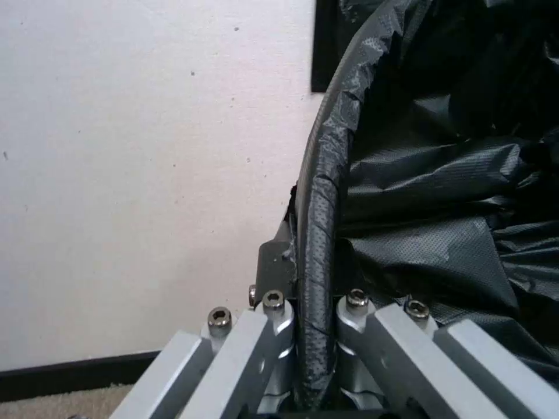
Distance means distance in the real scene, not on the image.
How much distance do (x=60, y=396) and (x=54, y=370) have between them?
0.044 metres

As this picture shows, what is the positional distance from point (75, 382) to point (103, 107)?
0.403 m

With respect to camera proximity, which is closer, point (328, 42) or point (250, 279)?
point (328, 42)

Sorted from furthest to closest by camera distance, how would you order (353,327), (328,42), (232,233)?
(232,233) → (328,42) → (353,327)

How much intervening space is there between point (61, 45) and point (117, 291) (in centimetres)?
29.4

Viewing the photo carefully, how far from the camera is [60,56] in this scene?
1.162 feet

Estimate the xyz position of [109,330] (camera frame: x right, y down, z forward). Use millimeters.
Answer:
(-311, 160, 509)

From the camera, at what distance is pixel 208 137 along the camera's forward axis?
0.416 m

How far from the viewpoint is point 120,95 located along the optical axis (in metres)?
0.380

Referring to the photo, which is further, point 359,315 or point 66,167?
point 66,167

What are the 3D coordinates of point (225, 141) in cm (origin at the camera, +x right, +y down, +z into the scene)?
(-8.2, -8.0, 42.1)

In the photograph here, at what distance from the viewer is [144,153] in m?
0.412

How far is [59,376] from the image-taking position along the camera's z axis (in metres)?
0.518

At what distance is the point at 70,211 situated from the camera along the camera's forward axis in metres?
0.427

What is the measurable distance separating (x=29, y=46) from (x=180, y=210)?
0.789 ft

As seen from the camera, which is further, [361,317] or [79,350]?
[79,350]

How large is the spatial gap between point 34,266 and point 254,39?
0.440m

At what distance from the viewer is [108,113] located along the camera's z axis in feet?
1.268

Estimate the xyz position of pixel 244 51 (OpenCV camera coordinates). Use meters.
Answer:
(-0.048, -0.164, 0.380)

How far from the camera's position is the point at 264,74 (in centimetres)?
39.5

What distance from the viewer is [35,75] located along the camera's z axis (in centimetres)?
35.8

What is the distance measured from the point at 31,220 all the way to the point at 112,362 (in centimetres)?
23.5

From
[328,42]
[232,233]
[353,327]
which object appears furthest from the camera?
[232,233]
